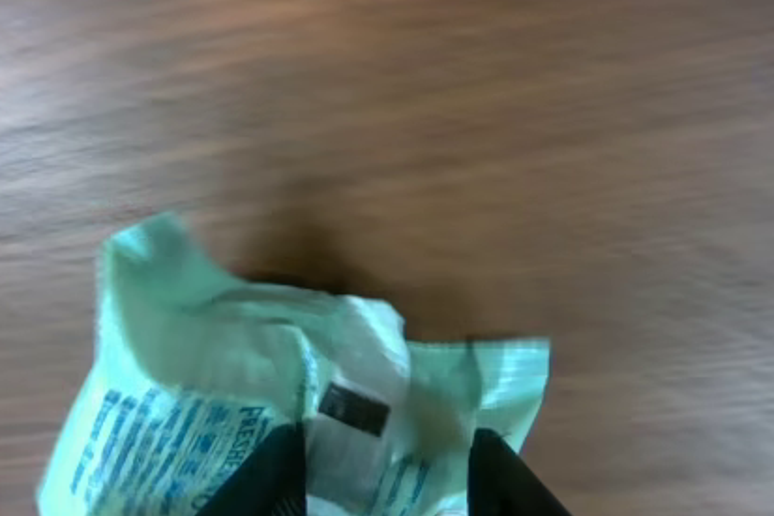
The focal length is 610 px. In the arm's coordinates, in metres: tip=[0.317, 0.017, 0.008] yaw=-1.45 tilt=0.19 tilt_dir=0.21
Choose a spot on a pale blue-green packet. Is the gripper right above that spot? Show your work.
Pale blue-green packet: at (227, 348)
Where the gripper would land: (385, 434)
Error right in the picture ≈ -0.027 m
Error up in the picture ≈ 0.012 m
Picture right, in the arm's axes = (cos(yaw), sin(yaw)) = (cos(-1.45), sin(-1.45)) = (0.121, -0.993)
Picture up, in the arm's axes = (-sin(yaw), cos(yaw)) = (0.993, 0.121)
Move = error right × picture right + error up × picture up = -0.027 × (0.121, -0.993) + 0.012 × (0.993, 0.121) = (0.009, 0.028) m
New position = tip + move = (0.317, 0.017) + (0.009, 0.028) = (0.326, 0.045) m
Length of the move = √(0.009² + 0.028²) = 0.029 m
Lined up (within 0.02 m)? 0.029 ≥ 0.02, so no
